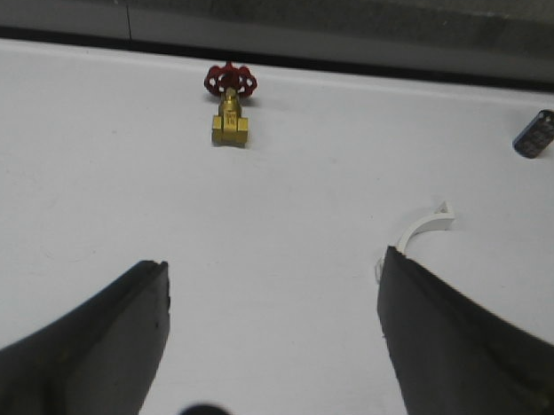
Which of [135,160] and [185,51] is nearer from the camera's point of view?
[135,160]

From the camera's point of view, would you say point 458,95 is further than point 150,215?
Yes

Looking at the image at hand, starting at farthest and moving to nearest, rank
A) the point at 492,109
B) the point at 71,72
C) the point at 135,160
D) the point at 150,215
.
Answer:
1. the point at 492,109
2. the point at 71,72
3. the point at 135,160
4. the point at 150,215

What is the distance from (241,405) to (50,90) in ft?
1.117

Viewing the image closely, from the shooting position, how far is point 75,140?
0.395 meters

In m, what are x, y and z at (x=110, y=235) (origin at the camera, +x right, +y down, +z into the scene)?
(-0.133, 0.022, 0.351)

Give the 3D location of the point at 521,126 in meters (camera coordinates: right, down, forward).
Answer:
(0.291, -0.097, 0.519)

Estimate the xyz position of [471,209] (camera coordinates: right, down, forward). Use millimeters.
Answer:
(192, 2, 432)

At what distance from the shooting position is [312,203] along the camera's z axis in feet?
1.322

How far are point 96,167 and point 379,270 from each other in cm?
26.1

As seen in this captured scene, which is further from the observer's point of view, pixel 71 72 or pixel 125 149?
pixel 71 72

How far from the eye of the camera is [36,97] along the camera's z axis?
16.37 inches

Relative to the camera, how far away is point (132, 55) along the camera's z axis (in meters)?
0.469

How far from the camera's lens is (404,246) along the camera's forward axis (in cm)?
37.8

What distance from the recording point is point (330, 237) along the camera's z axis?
0.386 metres

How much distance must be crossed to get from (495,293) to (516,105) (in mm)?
278

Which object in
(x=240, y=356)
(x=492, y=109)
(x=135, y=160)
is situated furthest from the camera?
(x=492, y=109)

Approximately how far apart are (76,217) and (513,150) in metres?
0.456

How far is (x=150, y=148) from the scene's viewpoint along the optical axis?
15.99 inches

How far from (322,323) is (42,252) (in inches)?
8.65

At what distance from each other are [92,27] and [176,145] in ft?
0.561

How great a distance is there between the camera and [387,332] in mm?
112

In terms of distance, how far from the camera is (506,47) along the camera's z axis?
499 mm
